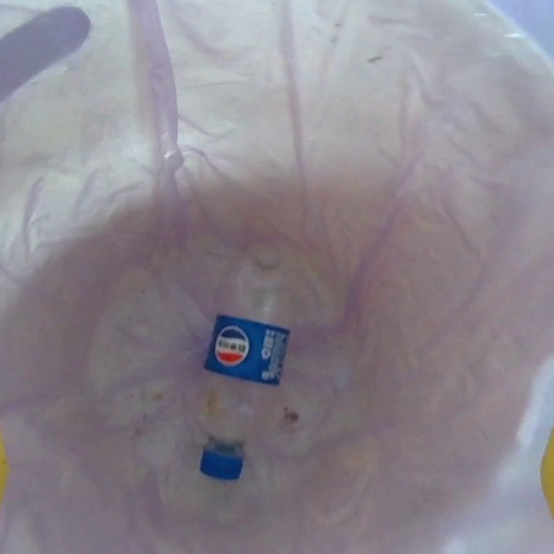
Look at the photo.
The gap from the gripper tips to the blue-labelled bottle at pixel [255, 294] is around 336 mm.
